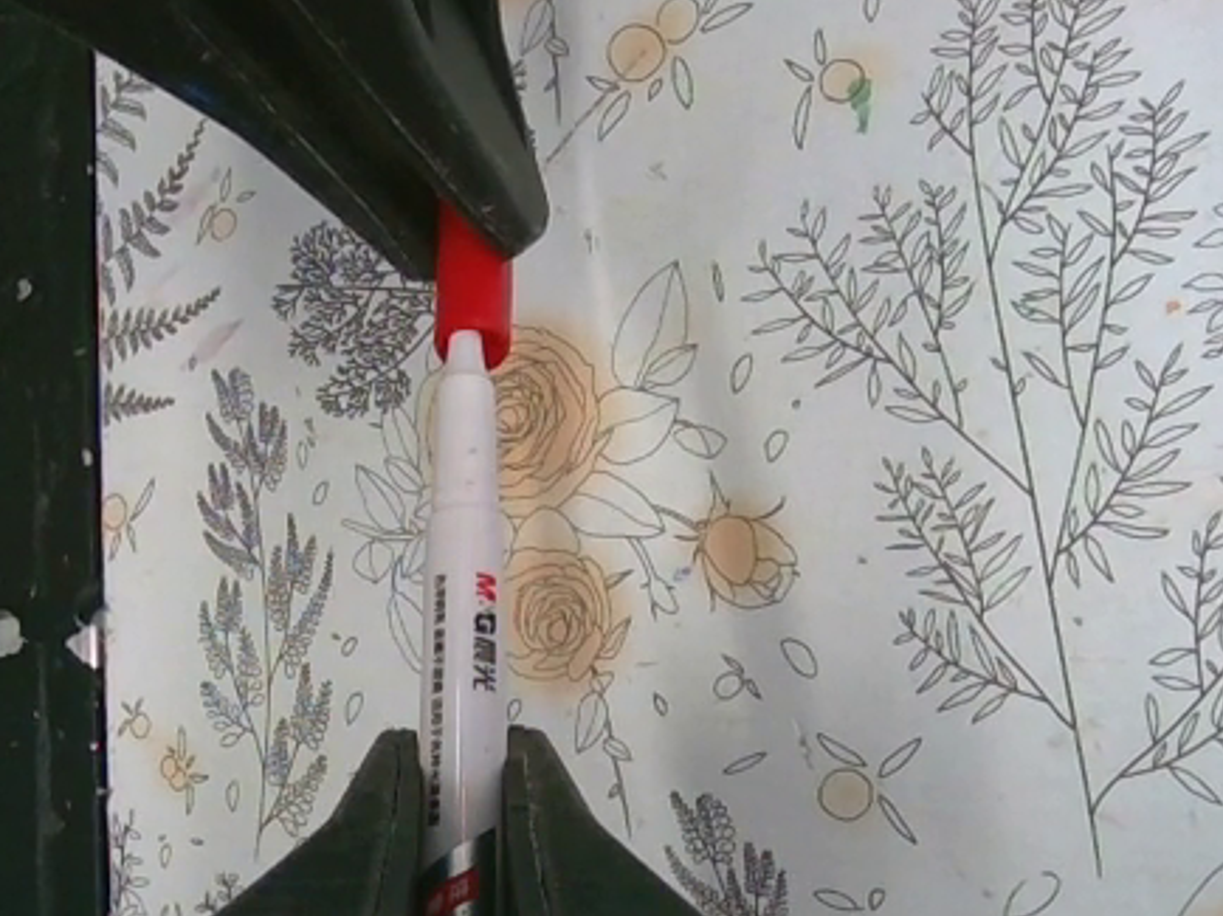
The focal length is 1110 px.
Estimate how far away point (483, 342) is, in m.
0.153
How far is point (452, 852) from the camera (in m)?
0.109
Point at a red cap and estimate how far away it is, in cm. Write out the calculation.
Location: (469, 274)
Opposite edges: (436, 284), (510, 287)
Span in pixels = √((510 − 436)² + (287 − 284)²) = 74 px
Real span ≈ 1.0 cm
Distance from the camera = focal length × real span ÷ span in pixels = 1110 × 1.0 ÷ 74 = 15.0 cm
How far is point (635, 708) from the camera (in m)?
0.213
